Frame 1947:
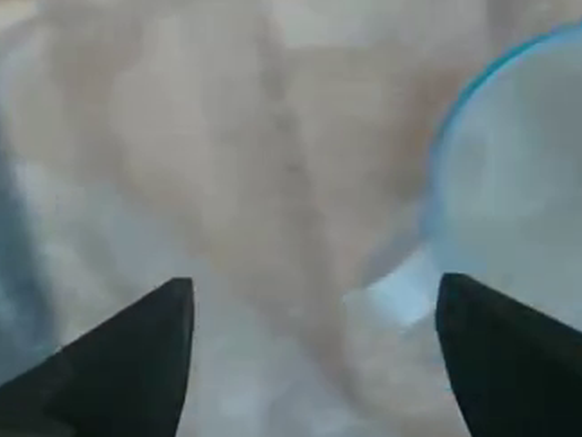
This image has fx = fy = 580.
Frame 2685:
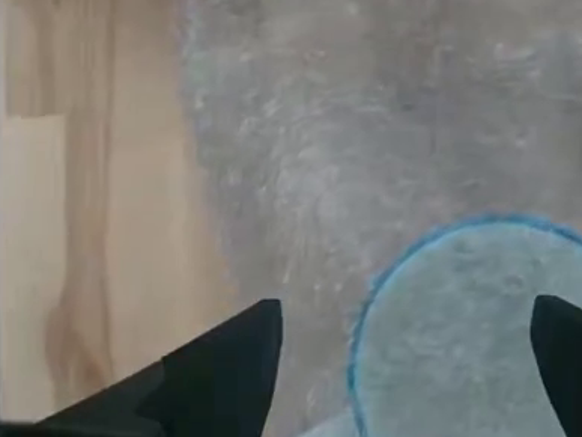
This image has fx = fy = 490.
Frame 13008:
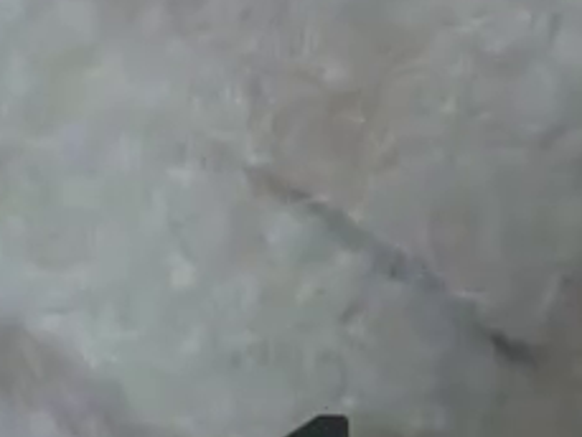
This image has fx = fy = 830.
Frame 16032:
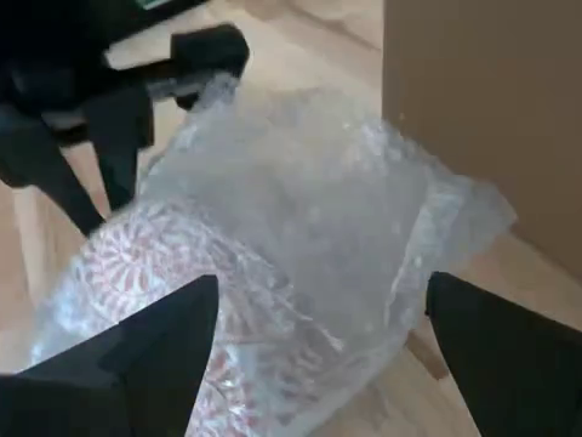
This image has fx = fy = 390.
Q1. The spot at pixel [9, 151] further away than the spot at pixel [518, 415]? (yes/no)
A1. Yes.

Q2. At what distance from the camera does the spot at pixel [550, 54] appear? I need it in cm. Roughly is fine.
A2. 15 cm.

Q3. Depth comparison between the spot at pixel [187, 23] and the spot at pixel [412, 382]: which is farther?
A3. The spot at pixel [187, 23].

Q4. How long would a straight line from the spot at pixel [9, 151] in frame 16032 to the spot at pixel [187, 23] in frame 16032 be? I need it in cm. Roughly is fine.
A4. 40 cm.

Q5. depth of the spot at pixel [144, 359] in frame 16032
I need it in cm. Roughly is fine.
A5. 6 cm.

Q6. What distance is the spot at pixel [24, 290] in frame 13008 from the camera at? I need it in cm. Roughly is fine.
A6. 14 cm.

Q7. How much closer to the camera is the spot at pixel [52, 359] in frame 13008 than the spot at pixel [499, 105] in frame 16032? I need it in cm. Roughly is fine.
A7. 5 cm.

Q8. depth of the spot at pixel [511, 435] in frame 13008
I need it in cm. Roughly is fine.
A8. 11 cm.

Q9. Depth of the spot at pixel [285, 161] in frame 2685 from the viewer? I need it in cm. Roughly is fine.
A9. 24 cm.

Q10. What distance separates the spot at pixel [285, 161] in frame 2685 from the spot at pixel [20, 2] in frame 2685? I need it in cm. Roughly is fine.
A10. 17 cm.

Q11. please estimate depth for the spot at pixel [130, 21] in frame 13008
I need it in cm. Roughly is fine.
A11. 13 cm.

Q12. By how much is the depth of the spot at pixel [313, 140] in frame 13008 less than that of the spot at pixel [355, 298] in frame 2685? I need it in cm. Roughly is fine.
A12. 11 cm.

